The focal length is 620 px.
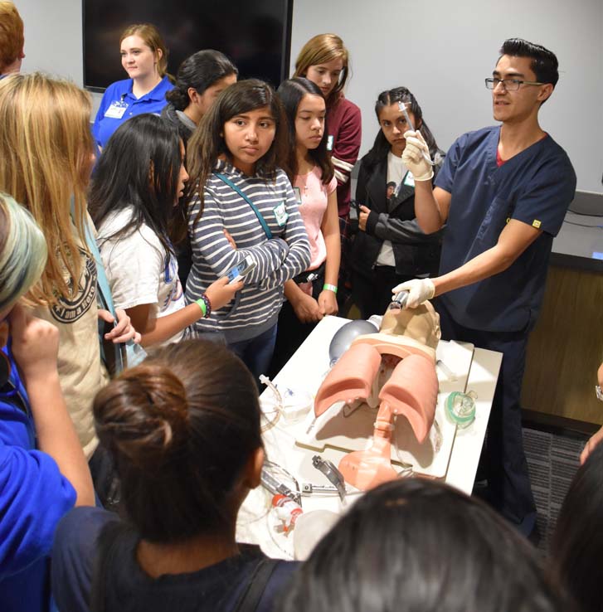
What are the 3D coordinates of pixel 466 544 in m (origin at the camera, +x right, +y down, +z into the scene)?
(0.11, 0.16, 0.42)

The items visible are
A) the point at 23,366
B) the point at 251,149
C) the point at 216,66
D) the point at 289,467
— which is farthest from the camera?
the point at 216,66

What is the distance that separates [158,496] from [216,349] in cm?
20

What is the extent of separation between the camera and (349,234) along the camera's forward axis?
2.76 meters

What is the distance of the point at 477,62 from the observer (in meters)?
3.34

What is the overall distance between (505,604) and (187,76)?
2.12 metres

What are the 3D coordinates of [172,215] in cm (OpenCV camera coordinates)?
(-34, -24, 164)

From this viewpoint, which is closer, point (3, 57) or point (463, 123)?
point (3, 57)

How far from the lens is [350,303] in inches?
119

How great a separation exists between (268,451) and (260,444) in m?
0.63

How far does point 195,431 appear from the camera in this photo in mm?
692

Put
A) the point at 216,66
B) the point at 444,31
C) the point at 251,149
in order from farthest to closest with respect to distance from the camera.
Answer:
the point at 444,31 → the point at 216,66 → the point at 251,149

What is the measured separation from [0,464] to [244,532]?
20.9 inches

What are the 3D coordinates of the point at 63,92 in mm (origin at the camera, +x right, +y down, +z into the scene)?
(-433, -389, 1131)

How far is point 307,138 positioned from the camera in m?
2.17

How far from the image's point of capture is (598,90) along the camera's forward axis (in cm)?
318

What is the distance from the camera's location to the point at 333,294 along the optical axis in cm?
240

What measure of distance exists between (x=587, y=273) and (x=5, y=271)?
7.73 feet

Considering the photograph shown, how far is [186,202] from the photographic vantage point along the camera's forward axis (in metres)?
1.77

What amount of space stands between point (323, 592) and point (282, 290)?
1.67 meters

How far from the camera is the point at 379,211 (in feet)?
8.35

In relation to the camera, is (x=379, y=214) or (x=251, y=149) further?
(x=379, y=214)

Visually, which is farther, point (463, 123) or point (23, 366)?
point (463, 123)
